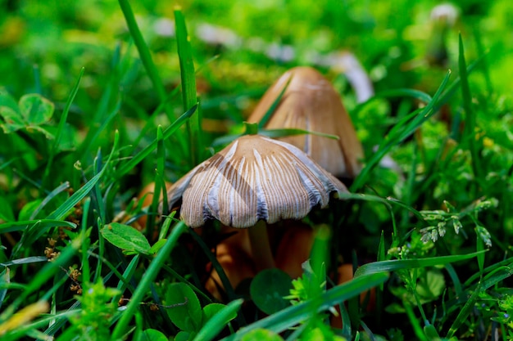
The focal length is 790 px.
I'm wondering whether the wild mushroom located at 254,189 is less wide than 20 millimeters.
No.
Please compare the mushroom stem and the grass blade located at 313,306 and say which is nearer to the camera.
The grass blade.
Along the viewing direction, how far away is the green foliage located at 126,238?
180 millimeters.
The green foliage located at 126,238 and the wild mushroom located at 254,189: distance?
31 millimeters.
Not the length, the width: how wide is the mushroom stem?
5 millimeters.
